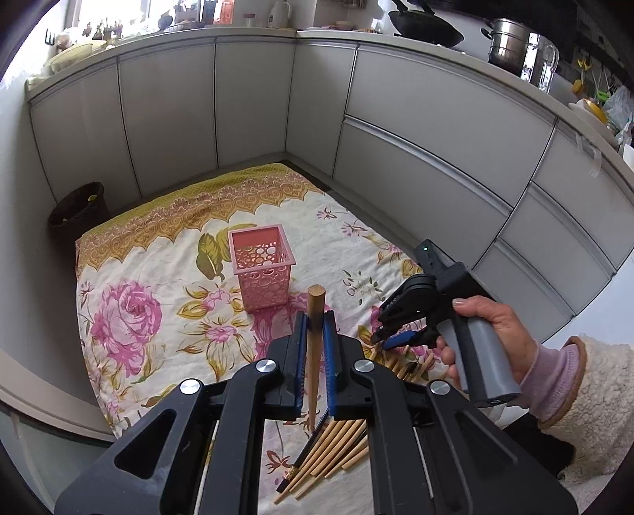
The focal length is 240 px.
Q: Which is further off, the spot at (224, 378) or the spot at (360, 254)?
A: The spot at (360, 254).
Q: distance from camera to the spot at (295, 244) (centimetres)?
A: 45.9 cm.
Q: Give the depth of the spot at (443, 193) relative to the camera. Use centimetres.
A: 71.6 cm.
Q: The spot at (282, 53) or the spot at (501, 194): which one is farther away from the camera?
A: The spot at (282, 53).
Q: What's the camera's distance to the spot at (499, 226) (centimetres)?
A: 60.1 cm.
